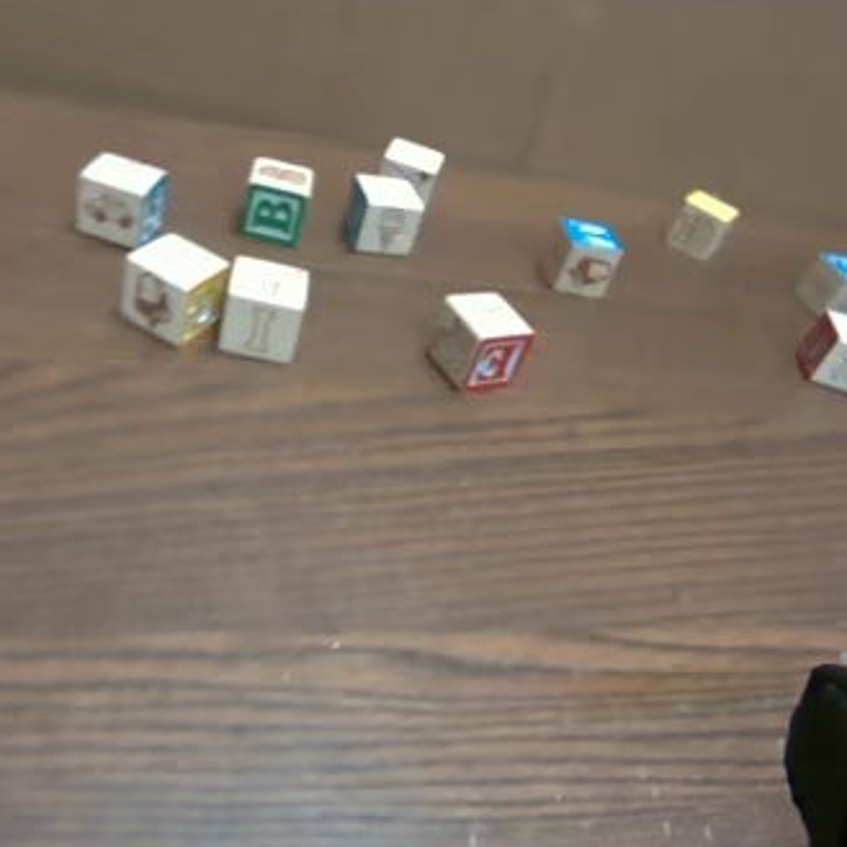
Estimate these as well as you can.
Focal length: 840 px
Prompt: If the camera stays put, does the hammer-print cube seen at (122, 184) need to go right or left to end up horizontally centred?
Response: right

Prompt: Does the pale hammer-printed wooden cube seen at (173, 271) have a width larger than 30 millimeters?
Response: yes

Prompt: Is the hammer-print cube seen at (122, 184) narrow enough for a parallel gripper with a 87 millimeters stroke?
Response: yes

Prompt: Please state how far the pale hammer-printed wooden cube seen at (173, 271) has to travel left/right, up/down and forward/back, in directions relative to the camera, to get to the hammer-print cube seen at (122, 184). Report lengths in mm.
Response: 31 millimeters to the left / 46 millimeters up / 40 millimeters forward

